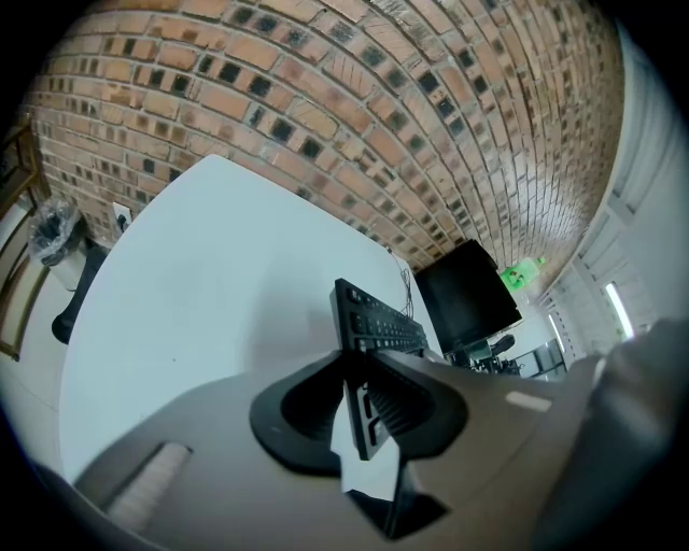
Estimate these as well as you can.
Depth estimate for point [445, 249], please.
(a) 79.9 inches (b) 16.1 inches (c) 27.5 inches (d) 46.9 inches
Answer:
(c) 27.5 inches
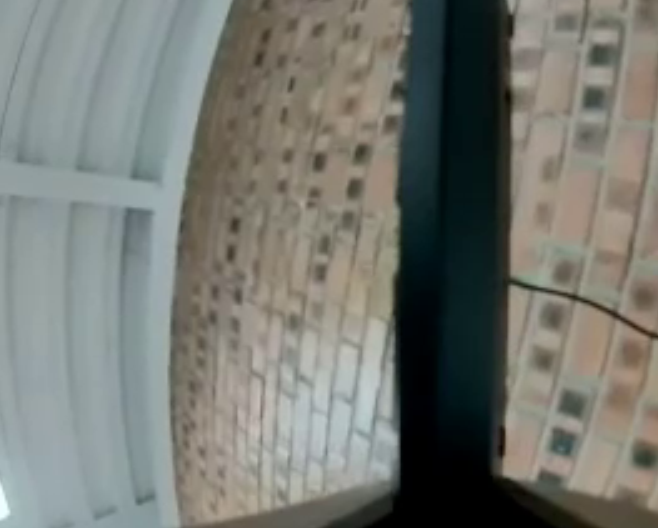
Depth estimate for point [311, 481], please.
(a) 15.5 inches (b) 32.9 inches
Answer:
(b) 32.9 inches
